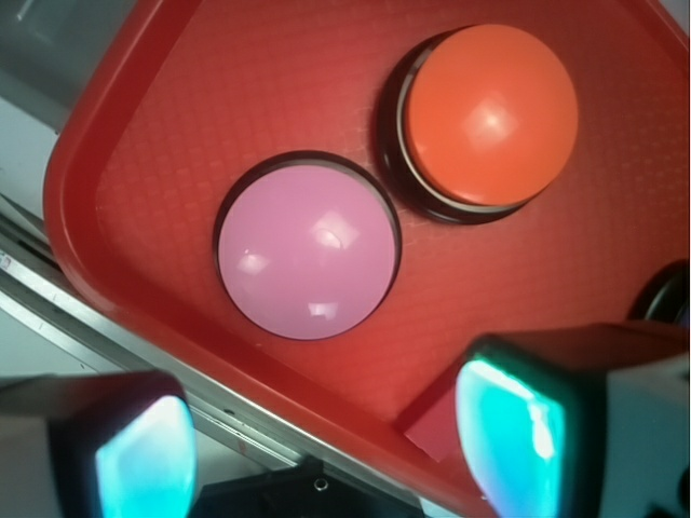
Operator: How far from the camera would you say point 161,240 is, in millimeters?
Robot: It's about 169 millimeters away.
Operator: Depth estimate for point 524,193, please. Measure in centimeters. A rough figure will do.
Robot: Around 14 centimeters.
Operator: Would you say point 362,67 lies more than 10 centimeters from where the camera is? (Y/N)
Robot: Y.
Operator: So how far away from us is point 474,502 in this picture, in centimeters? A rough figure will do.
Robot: Somewhere near 18 centimeters.
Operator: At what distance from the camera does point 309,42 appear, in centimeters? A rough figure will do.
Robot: Point 309,42 sits about 16 centimeters away.
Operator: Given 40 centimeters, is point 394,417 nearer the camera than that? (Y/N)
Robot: Y.
